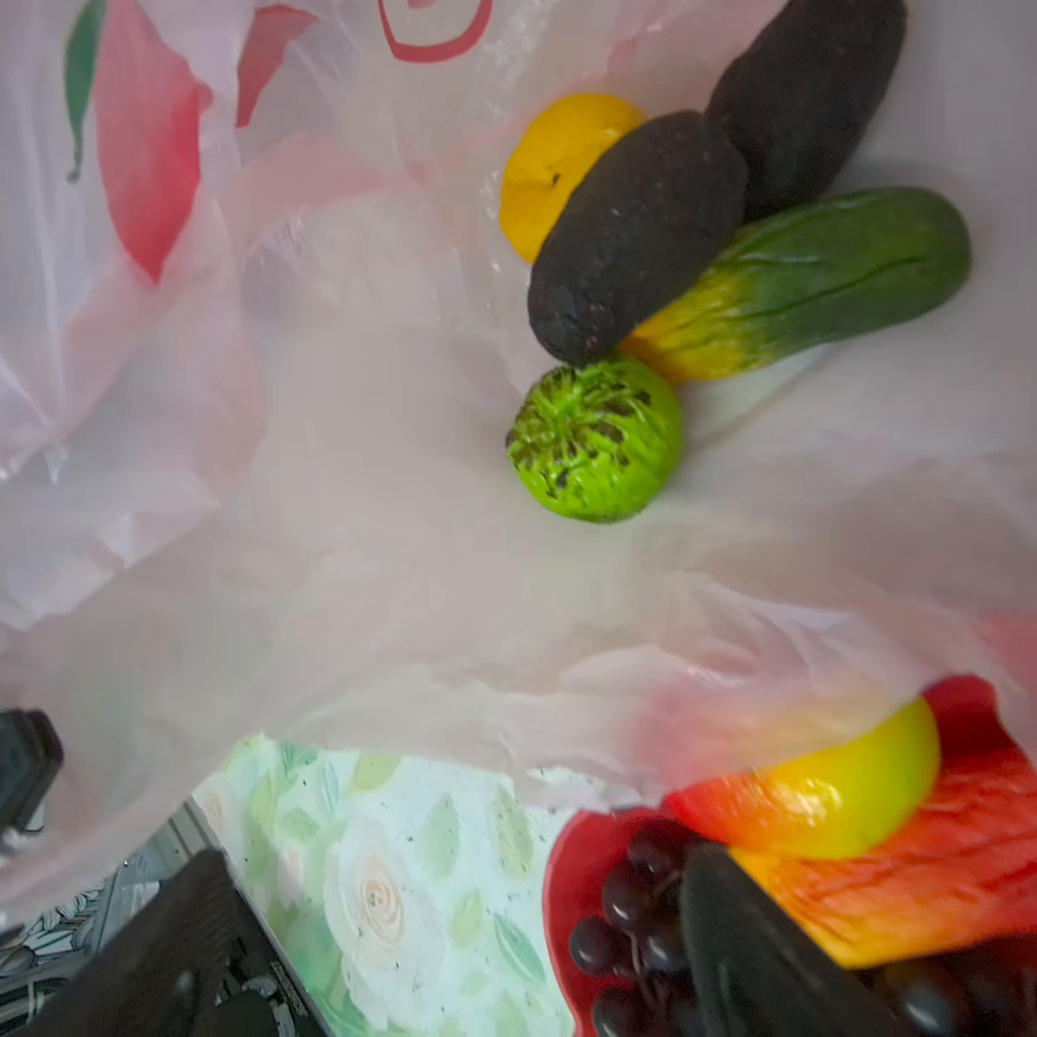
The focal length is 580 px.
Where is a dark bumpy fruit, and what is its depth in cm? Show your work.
Pixel: (655, 210)
Edges: (576, 190), (689, 286)
Size in pixels = sqrt((689 - 576)**2 + (286 - 190)**2) = 148 px
True size ~ 5.3 cm
Depth = focal length * true size / size in pixels = 580 * 5.3 / 148 = 20.8 cm
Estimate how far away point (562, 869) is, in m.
0.23
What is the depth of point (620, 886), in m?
0.21
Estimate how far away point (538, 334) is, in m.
0.23
